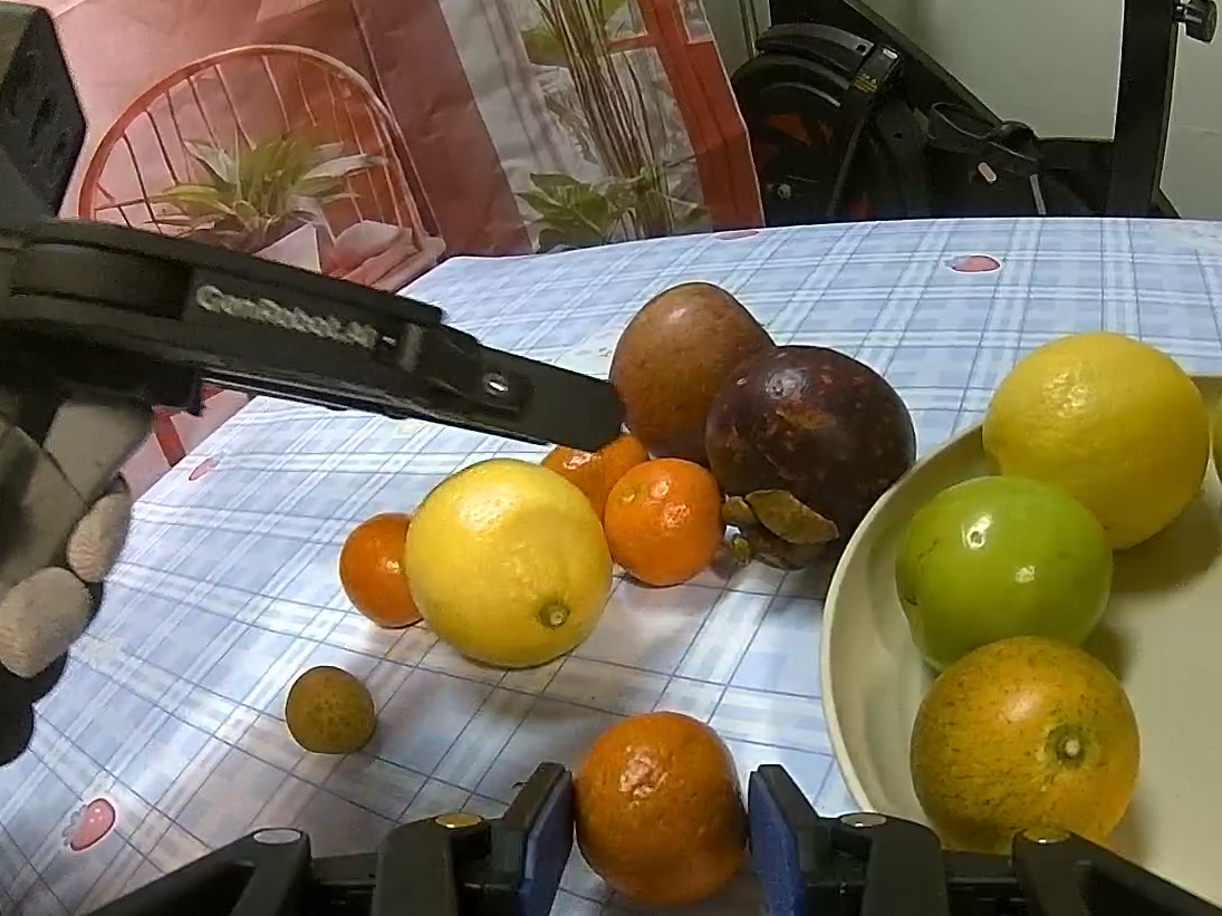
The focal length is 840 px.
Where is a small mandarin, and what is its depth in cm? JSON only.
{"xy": [657, 809], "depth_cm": 13.0}
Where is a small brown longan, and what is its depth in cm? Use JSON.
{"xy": [330, 709], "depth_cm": 22.1}
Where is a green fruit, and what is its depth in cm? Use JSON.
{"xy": [1003, 569], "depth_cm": 15.6}
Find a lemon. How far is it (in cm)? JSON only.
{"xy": [1098, 435], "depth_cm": 17.0}
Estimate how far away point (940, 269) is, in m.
0.380
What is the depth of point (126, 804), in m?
0.243
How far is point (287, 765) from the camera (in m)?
0.237
